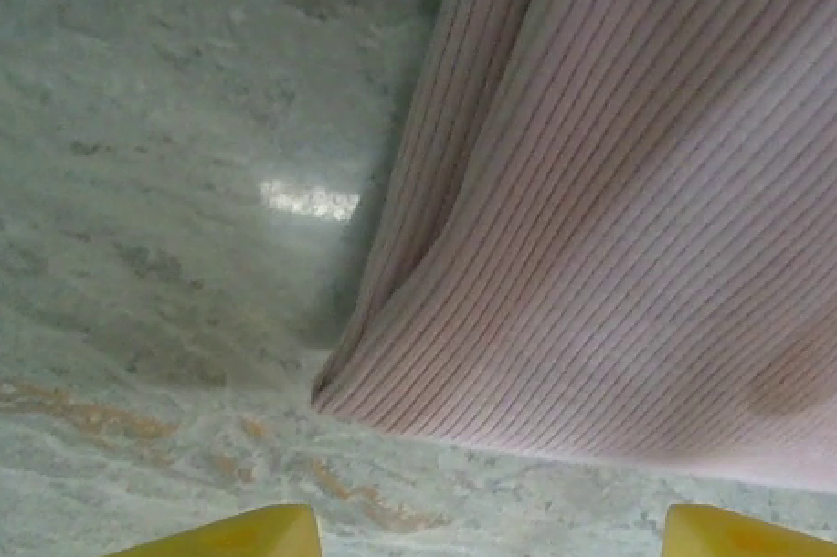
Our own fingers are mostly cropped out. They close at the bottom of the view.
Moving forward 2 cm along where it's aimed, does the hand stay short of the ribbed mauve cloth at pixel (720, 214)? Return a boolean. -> False
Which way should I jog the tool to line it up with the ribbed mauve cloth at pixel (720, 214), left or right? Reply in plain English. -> Right, I think.
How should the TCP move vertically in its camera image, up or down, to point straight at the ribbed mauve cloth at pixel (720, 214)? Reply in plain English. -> Up in the wrist-cam view.
